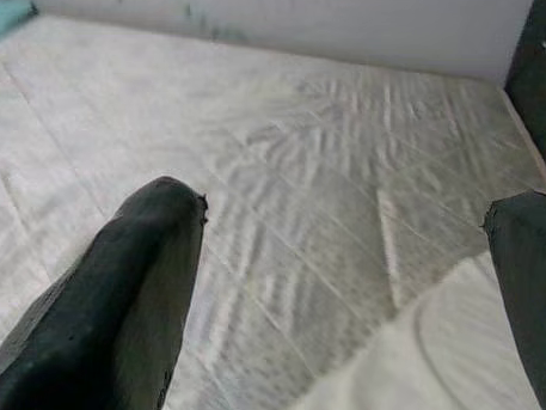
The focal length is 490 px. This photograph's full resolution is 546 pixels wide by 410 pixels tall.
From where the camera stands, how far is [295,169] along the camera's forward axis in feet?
2.743

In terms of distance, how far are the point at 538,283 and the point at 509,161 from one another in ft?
3.005

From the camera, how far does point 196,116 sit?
3.105 ft

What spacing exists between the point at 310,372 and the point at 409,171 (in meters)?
0.446

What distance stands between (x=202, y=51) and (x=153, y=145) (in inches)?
16.88

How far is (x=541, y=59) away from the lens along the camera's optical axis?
0.971 metres

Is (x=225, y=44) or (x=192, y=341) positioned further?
(x=225, y=44)

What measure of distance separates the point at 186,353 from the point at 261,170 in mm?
361

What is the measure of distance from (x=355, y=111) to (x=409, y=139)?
0.133 meters

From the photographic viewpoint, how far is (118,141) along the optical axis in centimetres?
85.8

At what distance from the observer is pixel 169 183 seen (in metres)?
0.098

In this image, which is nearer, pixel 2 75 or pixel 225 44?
pixel 2 75

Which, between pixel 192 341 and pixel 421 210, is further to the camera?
pixel 421 210

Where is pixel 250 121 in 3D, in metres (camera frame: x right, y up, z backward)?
(-0.044, 0.162, -0.946)

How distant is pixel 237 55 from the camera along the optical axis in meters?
1.192

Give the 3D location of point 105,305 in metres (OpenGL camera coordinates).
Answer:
(-0.021, -0.012, -0.063)

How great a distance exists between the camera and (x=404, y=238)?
2.364 feet

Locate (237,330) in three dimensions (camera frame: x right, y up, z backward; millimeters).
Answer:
(-41, -144, -575)

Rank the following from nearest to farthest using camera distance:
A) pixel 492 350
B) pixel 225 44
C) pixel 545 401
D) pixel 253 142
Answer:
pixel 545 401
pixel 492 350
pixel 253 142
pixel 225 44

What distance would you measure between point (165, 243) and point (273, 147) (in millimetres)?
809

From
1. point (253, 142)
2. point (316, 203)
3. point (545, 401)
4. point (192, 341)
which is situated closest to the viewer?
point (545, 401)

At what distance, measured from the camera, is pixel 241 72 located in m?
1.119

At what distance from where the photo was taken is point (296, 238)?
70.3 cm
